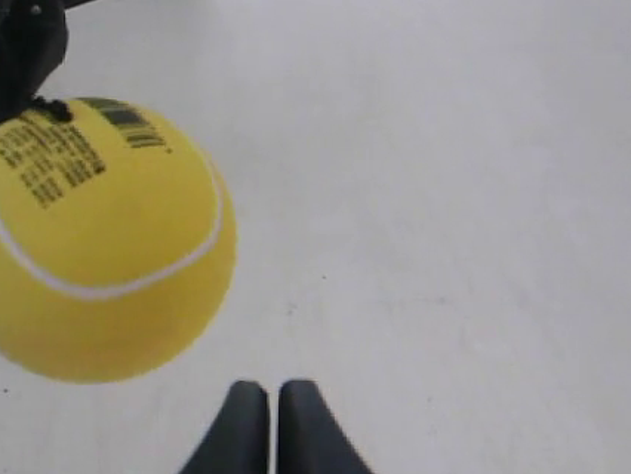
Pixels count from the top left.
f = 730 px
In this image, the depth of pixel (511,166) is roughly 39 cm.
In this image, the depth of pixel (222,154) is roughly 45 cm.
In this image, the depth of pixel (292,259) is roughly 35 cm.
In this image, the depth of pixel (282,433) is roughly 10 cm.
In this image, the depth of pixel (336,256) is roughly 35 cm.
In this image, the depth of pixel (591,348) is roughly 28 cm.
